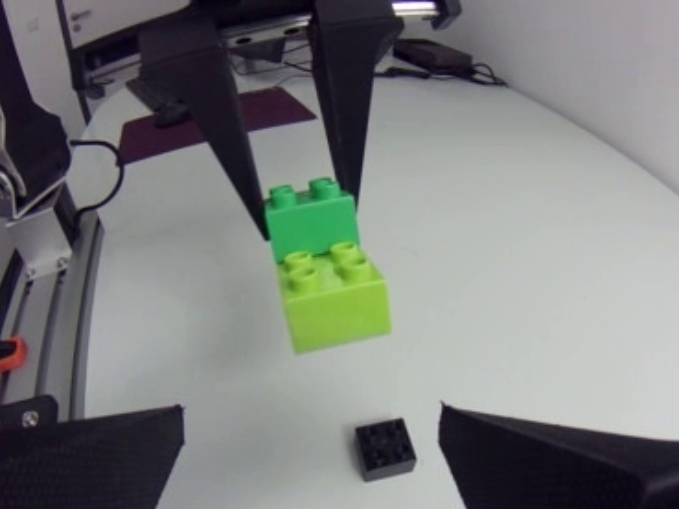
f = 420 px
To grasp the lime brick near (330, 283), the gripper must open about 3.2 cm.
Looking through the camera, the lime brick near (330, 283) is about 12.9 cm away.
